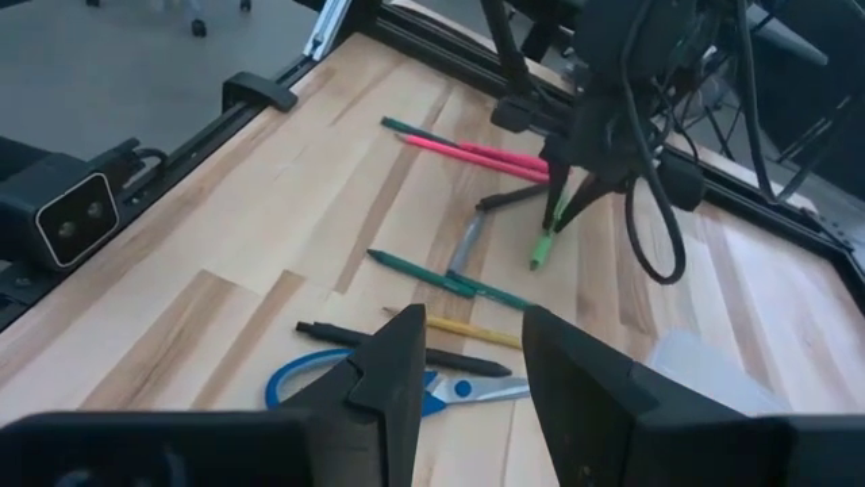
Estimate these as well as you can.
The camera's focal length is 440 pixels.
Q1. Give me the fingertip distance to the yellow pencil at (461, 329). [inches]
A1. 8.1

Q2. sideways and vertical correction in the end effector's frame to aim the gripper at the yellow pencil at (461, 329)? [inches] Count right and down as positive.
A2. [0.3, 4.3]

